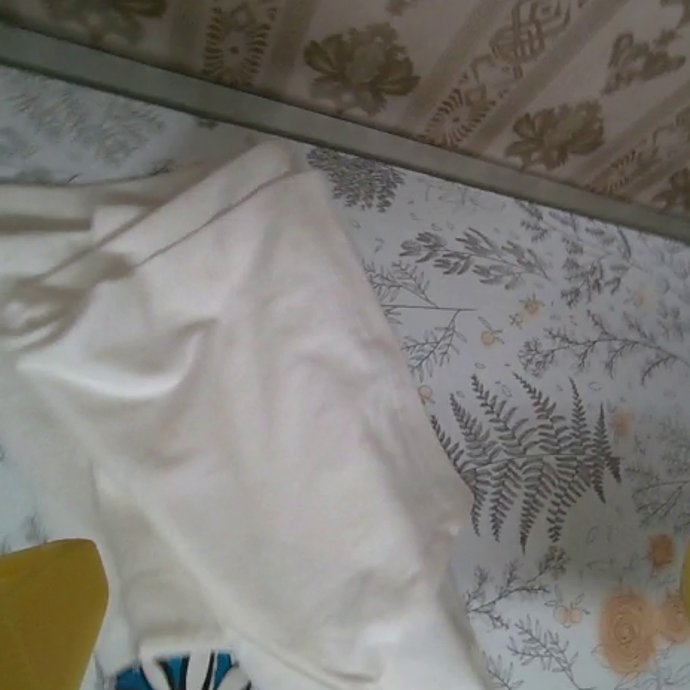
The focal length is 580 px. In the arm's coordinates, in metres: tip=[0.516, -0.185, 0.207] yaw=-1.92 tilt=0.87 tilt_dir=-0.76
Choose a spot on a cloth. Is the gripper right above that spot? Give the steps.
Cloth: at (192, 353)
Going straight down, the gripper lands at: (219, 553)
Offset right in the picture ≈ -0.017 m
Offset up in the picture ≈ 0.091 m
Picture right, in the arm's axes = (cos(yaw), sin(yaw)) = (cos(-1.92), sin(-1.92)) = (-0.342, -0.940)
Picture up, in the arm's axes = (-sin(yaw), cos(yaw)) = (0.940, -0.342)
Move = offset right × picture right + offset up × picture up = -0.017 × (-0.342, -0.940) + 0.091 × (0.940, -0.342) = (0.091, -0.015) m
New position = tip + move = (0.516, -0.185) + (0.091, -0.015) = (0.607, -0.200) m
Length of the move = √(0.091² + (-0.015)²) = 0.092 m
Lined up (within 0.02 m)? 0.092 ≥ 0.02, so no
